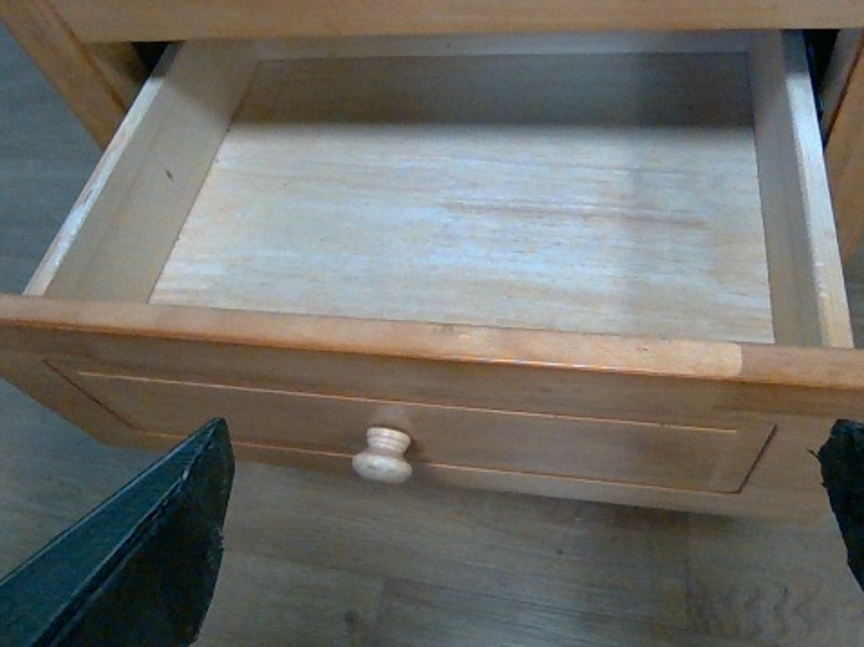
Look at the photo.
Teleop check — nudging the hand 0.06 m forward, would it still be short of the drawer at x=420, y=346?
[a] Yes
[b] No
[a]
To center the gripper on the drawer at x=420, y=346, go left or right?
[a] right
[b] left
[b]
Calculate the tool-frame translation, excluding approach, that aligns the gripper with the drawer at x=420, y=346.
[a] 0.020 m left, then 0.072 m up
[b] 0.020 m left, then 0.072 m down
[b]
